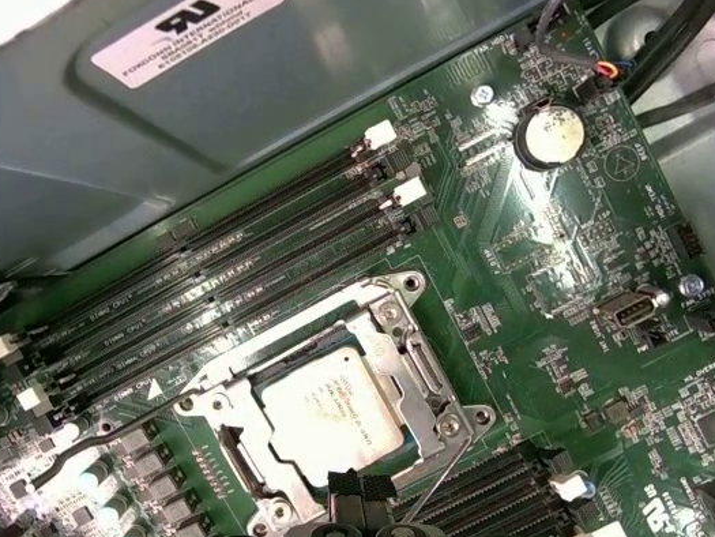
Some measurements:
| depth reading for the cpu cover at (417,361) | 19.0 cm. |
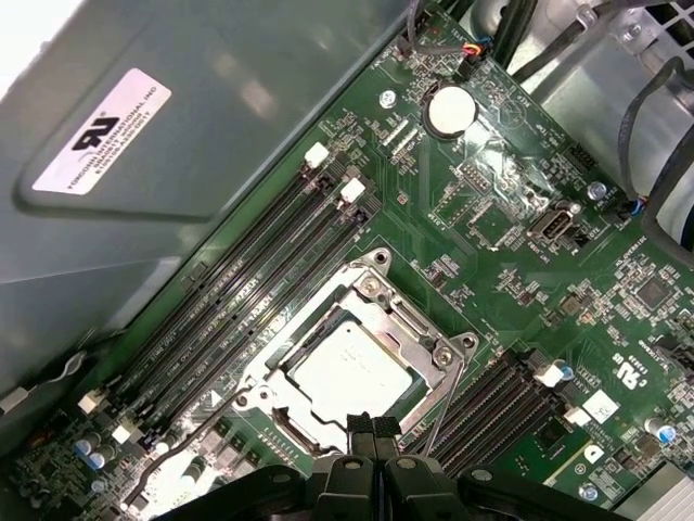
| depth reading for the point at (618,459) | 20.0 cm. |
